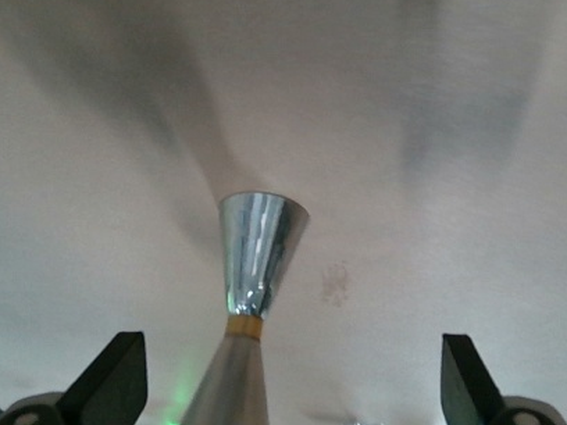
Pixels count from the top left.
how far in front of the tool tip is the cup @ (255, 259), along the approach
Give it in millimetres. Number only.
63
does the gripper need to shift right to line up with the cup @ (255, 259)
no
